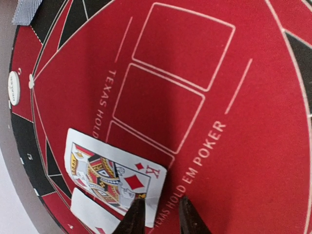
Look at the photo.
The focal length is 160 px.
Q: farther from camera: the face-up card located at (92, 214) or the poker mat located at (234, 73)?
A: face-up card
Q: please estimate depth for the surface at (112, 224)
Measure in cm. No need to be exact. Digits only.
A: 13
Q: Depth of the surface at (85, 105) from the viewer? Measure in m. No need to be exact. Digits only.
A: 0.11
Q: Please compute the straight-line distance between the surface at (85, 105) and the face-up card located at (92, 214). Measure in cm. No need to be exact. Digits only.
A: 11
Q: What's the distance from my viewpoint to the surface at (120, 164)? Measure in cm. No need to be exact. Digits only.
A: 10
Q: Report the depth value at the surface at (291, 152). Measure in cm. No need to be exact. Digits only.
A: 6
